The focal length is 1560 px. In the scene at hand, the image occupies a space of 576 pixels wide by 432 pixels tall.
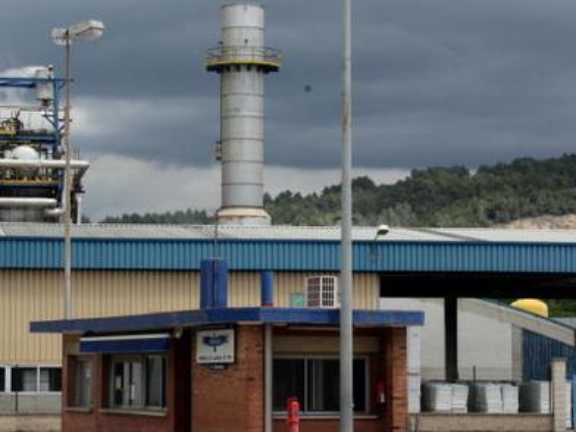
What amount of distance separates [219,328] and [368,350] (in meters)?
3.00

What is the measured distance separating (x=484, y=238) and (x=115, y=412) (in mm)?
26673

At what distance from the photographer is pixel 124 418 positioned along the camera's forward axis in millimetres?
32849

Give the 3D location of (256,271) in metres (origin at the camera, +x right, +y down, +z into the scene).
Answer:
(-1.11, 1.94, 54.81)

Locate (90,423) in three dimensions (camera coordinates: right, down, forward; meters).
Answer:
(-4.39, 4.62, 34.39)

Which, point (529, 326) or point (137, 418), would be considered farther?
point (529, 326)

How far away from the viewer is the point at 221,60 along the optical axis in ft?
242

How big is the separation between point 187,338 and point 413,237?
90.5 feet

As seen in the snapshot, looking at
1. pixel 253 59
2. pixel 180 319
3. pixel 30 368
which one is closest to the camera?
pixel 180 319

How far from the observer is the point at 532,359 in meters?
78.3

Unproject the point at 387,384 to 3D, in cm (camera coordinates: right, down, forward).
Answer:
(189, 321, 2978)

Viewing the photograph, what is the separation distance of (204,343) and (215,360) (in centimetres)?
57

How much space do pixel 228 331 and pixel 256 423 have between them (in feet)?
5.85

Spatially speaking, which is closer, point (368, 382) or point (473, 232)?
point (368, 382)

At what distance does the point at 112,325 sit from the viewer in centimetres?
3287

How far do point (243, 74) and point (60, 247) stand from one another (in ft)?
75.0

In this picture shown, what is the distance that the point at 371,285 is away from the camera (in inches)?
2185

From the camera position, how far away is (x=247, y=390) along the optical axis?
93.2 ft

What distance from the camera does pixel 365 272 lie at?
5520 centimetres

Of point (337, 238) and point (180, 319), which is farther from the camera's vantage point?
point (337, 238)

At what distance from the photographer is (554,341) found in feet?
256

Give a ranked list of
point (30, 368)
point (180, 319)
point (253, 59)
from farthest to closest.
point (253, 59) > point (30, 368) > point (180, 319)

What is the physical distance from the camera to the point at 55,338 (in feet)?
177
